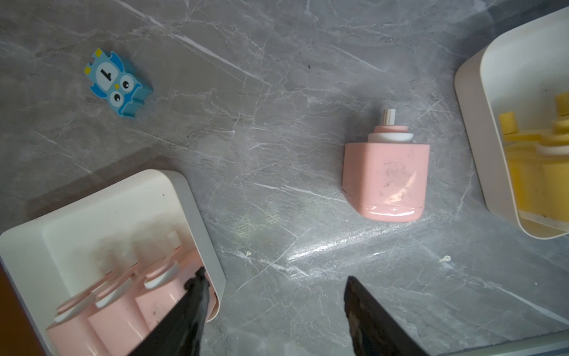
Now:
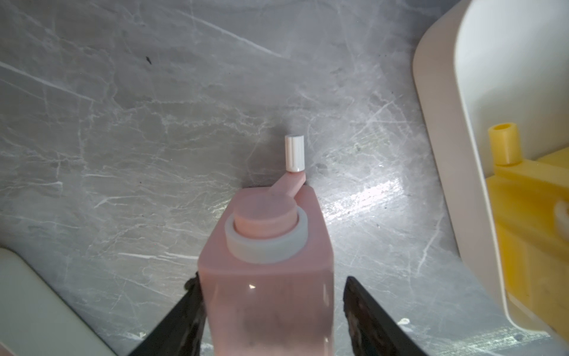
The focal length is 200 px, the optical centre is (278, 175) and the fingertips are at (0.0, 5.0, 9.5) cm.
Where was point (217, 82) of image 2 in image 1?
[344, 81]
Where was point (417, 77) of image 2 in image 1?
[456, 87]
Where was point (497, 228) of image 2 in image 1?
[508, 163]
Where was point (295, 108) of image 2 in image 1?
[386, 98]
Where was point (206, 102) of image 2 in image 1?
[335, 91]
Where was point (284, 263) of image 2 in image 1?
[408, 143]
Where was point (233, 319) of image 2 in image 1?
[381, 169]
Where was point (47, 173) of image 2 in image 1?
[228, 125]
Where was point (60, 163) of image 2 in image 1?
[238, 119]
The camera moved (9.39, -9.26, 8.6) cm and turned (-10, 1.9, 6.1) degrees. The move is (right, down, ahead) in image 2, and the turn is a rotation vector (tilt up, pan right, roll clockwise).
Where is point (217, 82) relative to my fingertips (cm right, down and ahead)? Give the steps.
In image 1: (344, 81)
Lens distortion: small
With the camera's turn undone = (344, 81) rotated by (10, -1.9, -6.1) degrees = (330, 28)
Parallax in x = 330 − 217 = 113 px
Pixels from centre = 330 − 278 = 52 px
Depth = (focal length × move right − pixels from centre × move ahead) ÷ parallax = (200 × 9.39 − 52 × 8.6) ÷ 113 = (1878 − 447.2) ÷ 113 = 1430.8 ÷ 113 = 12.7 cm
Right of the camera ≈ -3.9 cm
Down from the camera ≈ -5.5 cm
Offset = (right, down, depth) − fingertips = (-3.9, -5.5, 12.7) − (0.0, 5.0, 9.5) = (-3.9, -10.5, 3.2) cm
Would closing now pinch that exact spot? no
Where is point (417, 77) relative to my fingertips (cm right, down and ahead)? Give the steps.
In image 1: (456, 87)
Lens distortion: small, but non-square pixels can throw off triangulation
Depth by eye ≈ 11.3 cm
Right of the camera ≈ 7.9 cm
Down from the camera ≈ -5.2 cm
Offset = (right, down, depth) − fingertips = (7.9, -5.2, 11.3) − (0.0, 5.0, 9.5) = (7.9, -10.2, 1.8) cm
Would closing now pinch that exact spot? no
